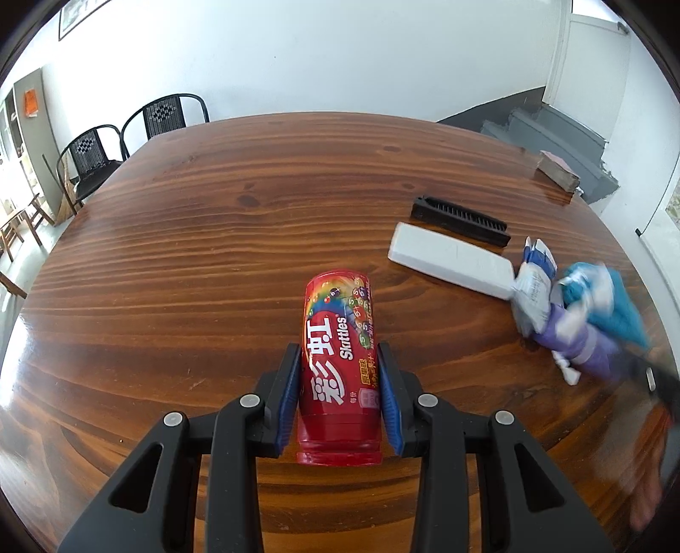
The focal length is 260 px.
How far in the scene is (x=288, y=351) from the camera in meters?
0.108

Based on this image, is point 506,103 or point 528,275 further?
point 506,103

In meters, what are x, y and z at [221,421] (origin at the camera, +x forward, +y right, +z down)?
(0.065, -0.034, 0.041)

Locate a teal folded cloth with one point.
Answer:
(624, 306)

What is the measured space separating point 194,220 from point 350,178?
0.173 meters

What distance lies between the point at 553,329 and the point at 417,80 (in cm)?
175.1

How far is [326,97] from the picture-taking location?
1.342m

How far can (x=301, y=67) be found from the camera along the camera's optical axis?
1.177m

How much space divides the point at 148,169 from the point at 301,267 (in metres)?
0.346

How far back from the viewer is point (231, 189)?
0.838 feet

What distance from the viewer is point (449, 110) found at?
135.2 cm

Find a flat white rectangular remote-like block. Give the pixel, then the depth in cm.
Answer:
(450, 265), 17.4 cm

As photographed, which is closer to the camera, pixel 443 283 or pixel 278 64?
pixel 443 283

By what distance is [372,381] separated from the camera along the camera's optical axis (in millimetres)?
99

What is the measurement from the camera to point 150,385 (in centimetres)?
12.4

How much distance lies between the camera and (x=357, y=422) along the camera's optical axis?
88 mm

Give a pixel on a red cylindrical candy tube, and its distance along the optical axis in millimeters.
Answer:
(339, 366), 99 millimeters

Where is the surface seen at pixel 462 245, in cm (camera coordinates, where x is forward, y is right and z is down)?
(18.8, 10.1, -3.1)

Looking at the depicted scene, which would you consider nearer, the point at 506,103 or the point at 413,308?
the point at 413,308

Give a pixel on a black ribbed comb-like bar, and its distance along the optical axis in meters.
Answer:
(461,220), 0.213 meters

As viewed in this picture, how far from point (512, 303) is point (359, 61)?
1678mm
